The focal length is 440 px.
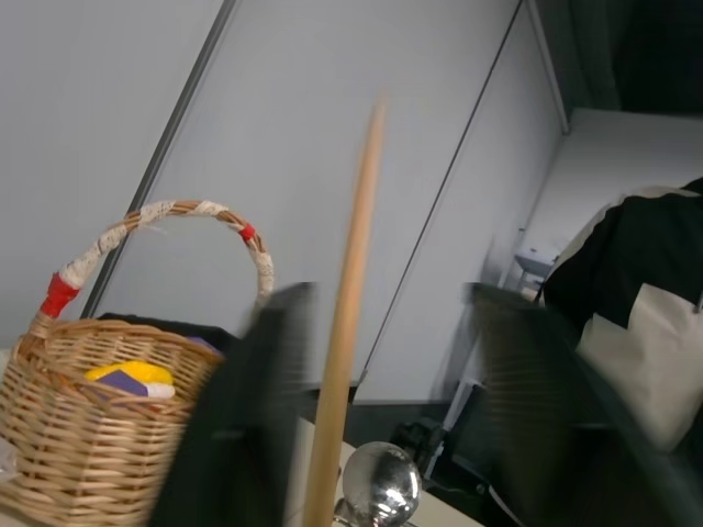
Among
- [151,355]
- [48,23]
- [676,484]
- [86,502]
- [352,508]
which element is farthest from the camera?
[48,23]

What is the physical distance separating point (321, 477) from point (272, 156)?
1.053 metres

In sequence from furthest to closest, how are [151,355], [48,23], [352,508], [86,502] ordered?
1. [48,23]
2. [151,355]
3. [86,502]
4. [352,508]

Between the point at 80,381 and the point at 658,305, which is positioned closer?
the point at 80,381

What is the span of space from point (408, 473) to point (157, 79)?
85.3 cm

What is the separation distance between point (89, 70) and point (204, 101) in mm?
223

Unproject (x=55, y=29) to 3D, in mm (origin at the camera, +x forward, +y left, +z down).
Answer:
(686, 470, -377)

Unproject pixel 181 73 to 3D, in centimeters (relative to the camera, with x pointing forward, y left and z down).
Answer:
(85.5, 33.4, -38.1)

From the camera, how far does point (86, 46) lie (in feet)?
2.372

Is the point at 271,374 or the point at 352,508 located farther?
the point at 352,508

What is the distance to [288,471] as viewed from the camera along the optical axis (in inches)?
3.15

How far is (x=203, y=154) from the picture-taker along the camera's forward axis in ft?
3.087

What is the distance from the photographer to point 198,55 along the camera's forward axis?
871mm

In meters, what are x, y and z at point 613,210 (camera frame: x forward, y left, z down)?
(0.816, -0.499, -0.104)

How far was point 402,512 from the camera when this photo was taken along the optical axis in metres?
0.222

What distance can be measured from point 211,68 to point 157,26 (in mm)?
127

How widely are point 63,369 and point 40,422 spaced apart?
0.039 metres

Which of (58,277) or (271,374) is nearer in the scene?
(271,374)

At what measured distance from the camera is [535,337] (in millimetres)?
79

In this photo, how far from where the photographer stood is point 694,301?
2.300ft

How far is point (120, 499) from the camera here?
0.309 meters

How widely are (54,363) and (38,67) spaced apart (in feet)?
1.987

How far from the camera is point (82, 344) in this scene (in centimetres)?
43.8
